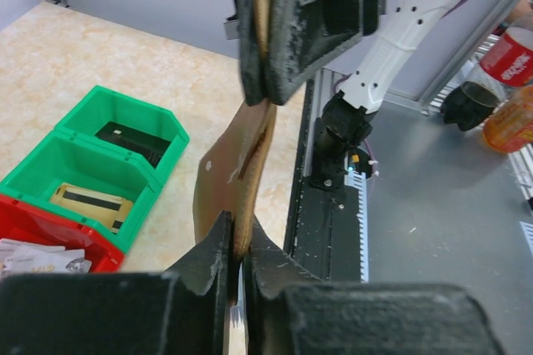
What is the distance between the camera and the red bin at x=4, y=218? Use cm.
42.8 cm.

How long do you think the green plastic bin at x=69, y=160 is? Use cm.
18.3 cm.

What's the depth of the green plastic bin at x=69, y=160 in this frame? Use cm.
51.2 cm.

